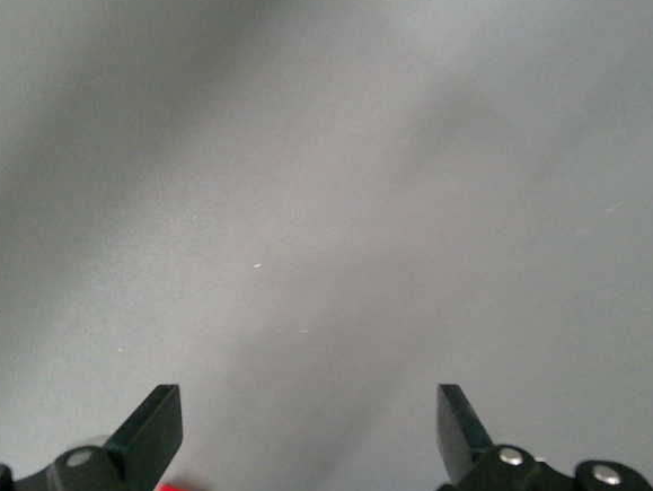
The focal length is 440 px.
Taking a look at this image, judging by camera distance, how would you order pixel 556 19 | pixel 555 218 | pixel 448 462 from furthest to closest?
pixel 555 218, pixel 556 19, pixel 448 462

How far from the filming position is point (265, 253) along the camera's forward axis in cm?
35.9

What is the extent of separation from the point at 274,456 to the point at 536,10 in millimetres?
431

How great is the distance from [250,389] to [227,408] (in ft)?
0.10

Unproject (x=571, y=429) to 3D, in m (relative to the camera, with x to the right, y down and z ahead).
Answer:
(0.223, 0.167, 0.392)

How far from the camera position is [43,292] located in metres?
0.37

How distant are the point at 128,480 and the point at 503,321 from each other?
328 millimetres

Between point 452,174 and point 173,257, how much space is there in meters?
0.24

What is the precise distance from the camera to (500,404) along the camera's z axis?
38.9 cm

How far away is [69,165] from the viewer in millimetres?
349

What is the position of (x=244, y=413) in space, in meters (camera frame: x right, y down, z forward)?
(-0.075, 0.153, 0.396)

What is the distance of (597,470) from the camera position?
97 millimetres

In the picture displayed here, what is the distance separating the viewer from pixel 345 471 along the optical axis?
408 millimetres

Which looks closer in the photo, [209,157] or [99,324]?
[209,157]

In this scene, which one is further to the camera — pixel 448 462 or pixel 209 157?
pixel 209 157

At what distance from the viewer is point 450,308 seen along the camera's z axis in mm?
372

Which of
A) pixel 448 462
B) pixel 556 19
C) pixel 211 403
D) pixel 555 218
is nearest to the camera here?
pixel 448 462

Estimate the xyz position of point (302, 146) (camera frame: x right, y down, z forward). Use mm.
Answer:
(-19, -78, 343)

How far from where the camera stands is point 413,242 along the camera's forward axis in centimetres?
35.9

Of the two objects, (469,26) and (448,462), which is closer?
(448,462)

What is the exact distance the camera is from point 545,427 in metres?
0.39

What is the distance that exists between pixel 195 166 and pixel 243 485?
0.30m

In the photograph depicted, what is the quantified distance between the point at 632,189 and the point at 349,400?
0.963 ft
